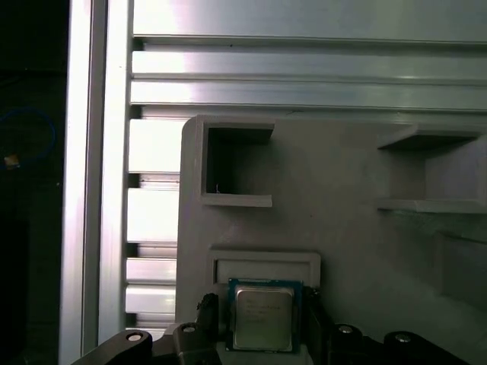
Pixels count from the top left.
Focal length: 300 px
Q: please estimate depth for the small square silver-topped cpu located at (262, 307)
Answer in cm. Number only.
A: 15.0
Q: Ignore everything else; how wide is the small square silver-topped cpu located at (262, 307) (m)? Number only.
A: 0.029
